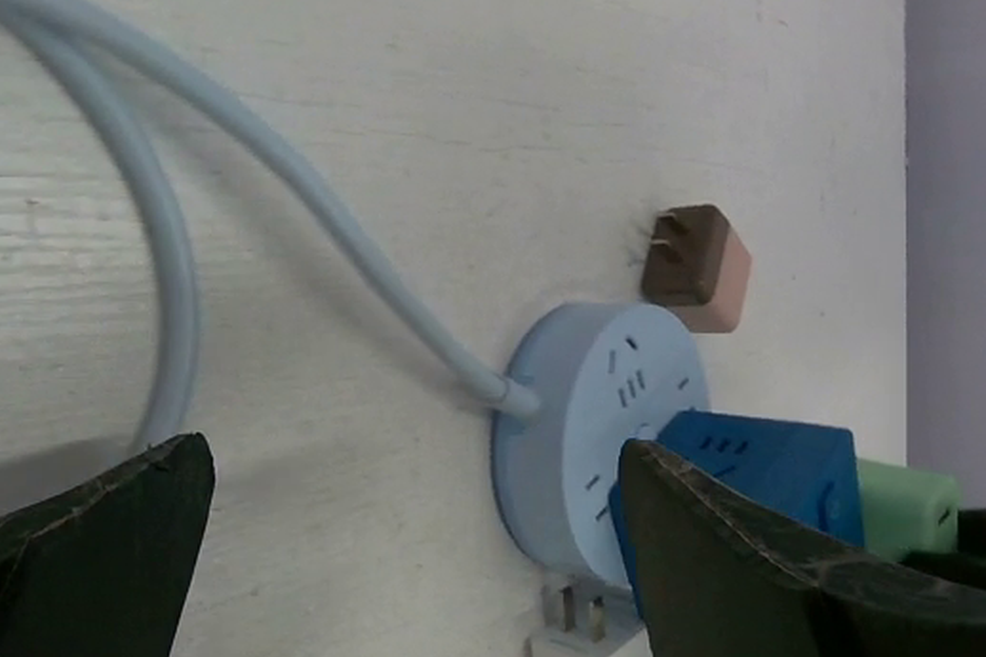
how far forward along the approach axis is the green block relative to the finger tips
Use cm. Estimated 4 cm.
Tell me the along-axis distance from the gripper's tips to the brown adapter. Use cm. I'd say 14 cm.
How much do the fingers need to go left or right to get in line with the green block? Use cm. 16 cm right, more or less.
